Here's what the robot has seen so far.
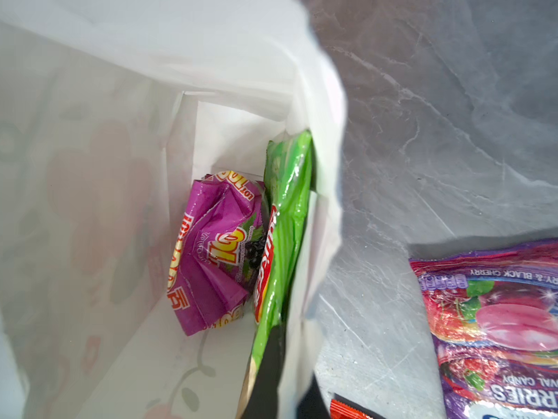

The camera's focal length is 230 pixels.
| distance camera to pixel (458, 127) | 24.7 centimeters |
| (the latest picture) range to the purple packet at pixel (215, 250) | 20.9 centimeters |
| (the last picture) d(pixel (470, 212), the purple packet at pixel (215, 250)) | 25.5 centimeters |
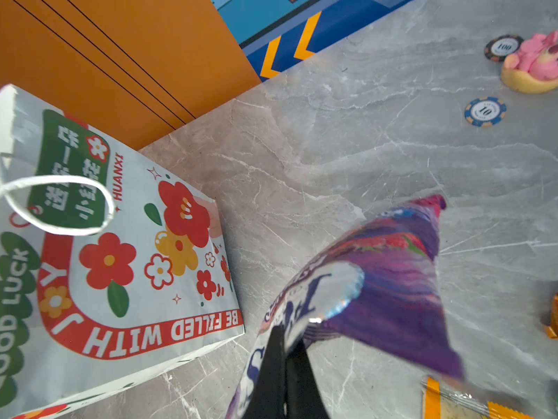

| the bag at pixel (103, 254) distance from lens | 20.4 centimeters |
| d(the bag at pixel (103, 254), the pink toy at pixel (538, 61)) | 47.4 centimeters |
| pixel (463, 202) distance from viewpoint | 26.4 centimeters |
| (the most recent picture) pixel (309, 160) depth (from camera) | 38.5 centimeters |
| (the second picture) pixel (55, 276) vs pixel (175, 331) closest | Pixel (55, 276) |
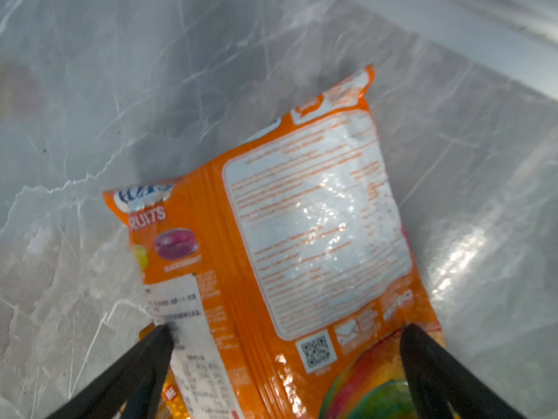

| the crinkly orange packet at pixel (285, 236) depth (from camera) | 7.9 centimeters |
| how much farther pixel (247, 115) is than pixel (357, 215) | 3.9 centimeters |
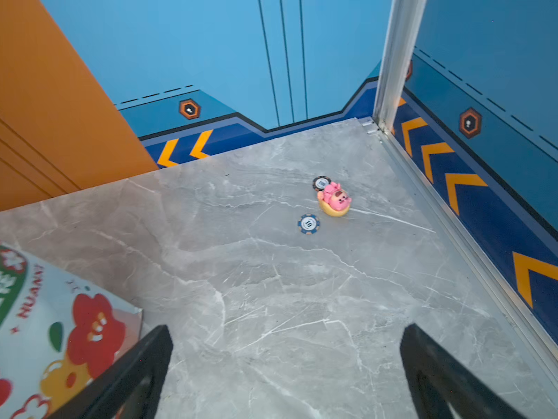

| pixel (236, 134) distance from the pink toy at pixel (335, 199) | 30.6 centimeters |
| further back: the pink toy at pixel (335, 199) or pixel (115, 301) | The pink toy at pixel (335, 199) |
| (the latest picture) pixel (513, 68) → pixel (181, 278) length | 56.6 centimeters |
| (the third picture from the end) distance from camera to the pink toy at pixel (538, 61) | 24.6 centimeters |
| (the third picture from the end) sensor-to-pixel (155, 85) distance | 52.8 centimeters |
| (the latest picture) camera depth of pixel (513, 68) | 29.4 centimeters |
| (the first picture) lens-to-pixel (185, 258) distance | 20.6 centimeters |
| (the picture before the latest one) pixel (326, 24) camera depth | 10.1 centimeters |
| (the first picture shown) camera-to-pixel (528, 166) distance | 21.7 centimeters |
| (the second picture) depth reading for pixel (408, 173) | 30.3 centimeters |
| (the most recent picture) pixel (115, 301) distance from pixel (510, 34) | 62.1 centimeters |
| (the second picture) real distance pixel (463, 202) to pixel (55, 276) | 38.4 centimeters |
